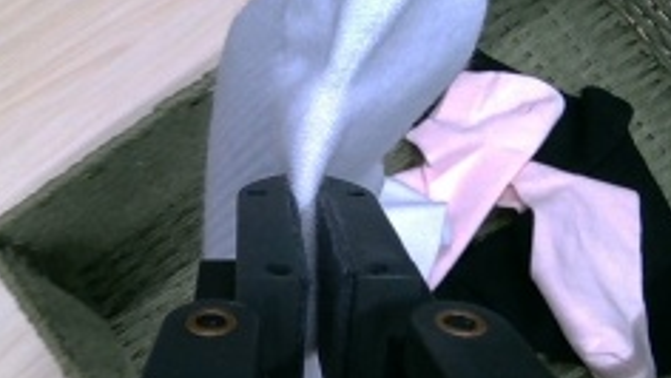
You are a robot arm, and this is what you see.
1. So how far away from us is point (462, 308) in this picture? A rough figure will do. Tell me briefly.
Looking through the camera, point (462, 308) is about 8 centimetres away.
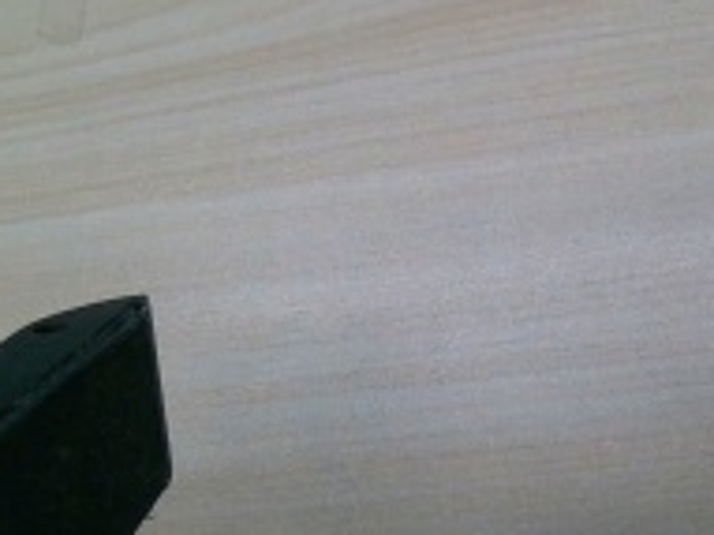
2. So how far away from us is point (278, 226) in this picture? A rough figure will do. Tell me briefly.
Looking through the camera, point (278, 226) is about 15 centimetres away.
